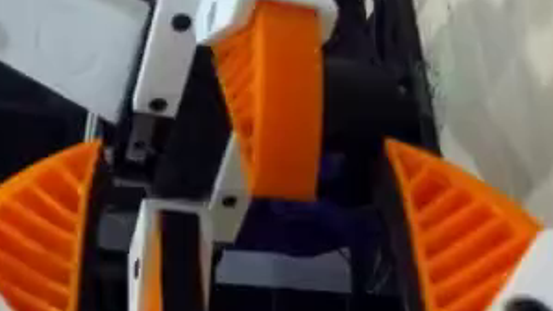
Question: Please verify whether the lens is less than 40 centimeters from the surface at 208,97.
[A] No [B] Yes
Answer: B

Question: Between the surface at 496,50 and the surface at 191,65, how far is it?
[A] 8.3 centimeters [B] 12.5 centimeters [C] 18.7 centimeters [D] 5.5 centimeters
Answer: C

Question: Could you figure out which of the surface at 193,37 and the surface at 63,291 is farther away?
[A] the surface at 193,37 [B] the surface at 63,291
Answer: A

Question: I'd like to know which is nearer the camera: the surface at 191,65 or the surface at 289,147.
[A] the surface at 289,147 [B] the surface at 191,65
Answer: A

Question: Is it the surface at 496,50 or the surface at 110,56 that's closer to the camera?
[A] the surface at 496,50 [B] the surface at 110,56
Answer: B

